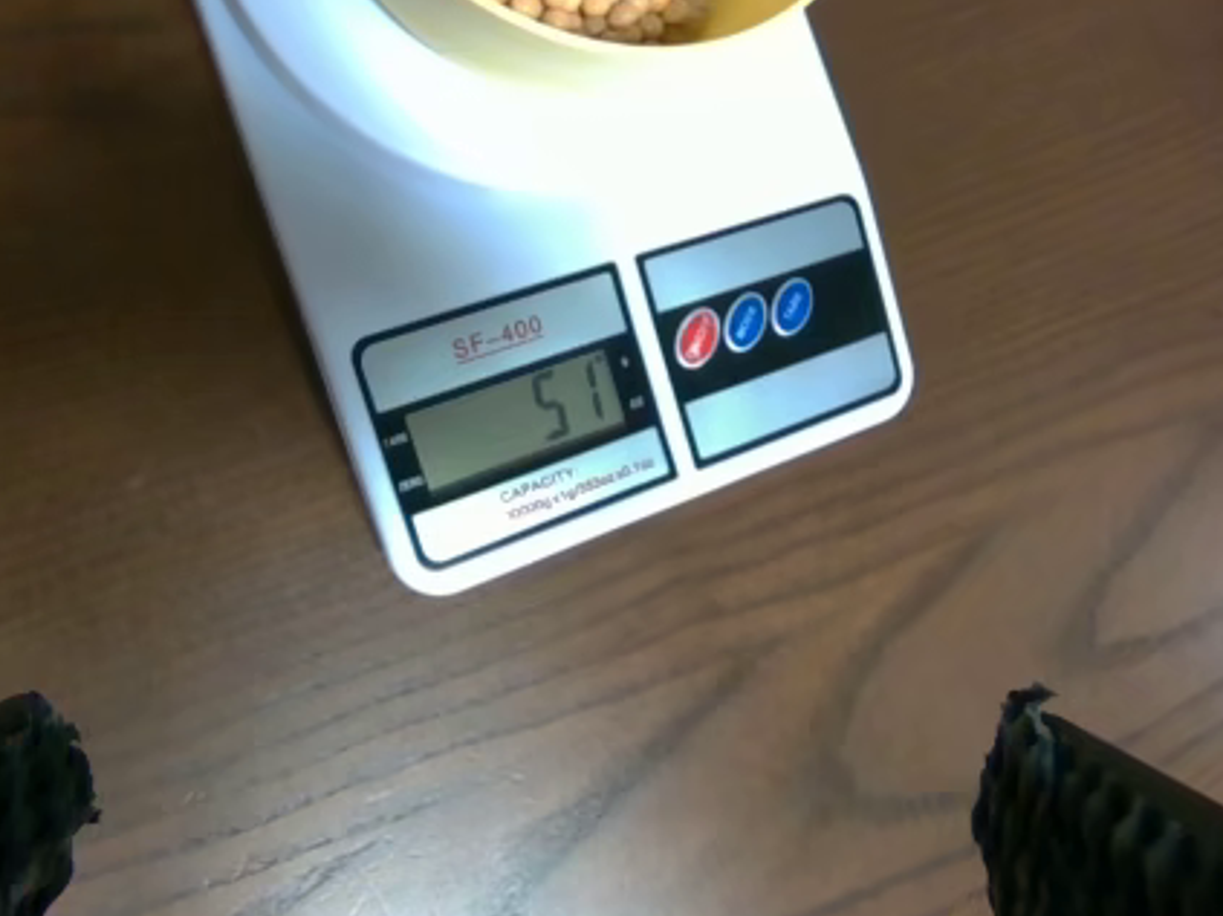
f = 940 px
Question: need width of the grey display
Answer: 1.9 cm.

Question: The grey display — real length?
Answer: 5.1 cm.

